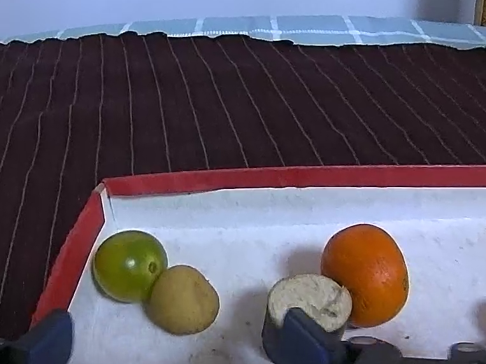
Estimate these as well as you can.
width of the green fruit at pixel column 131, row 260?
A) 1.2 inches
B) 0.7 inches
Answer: A) 1.2 inches
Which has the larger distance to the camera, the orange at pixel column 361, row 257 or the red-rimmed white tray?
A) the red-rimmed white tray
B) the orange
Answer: A) the red-rimmed white tray
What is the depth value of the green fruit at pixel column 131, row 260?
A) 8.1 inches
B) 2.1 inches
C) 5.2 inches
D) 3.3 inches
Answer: A) 8.1 inches
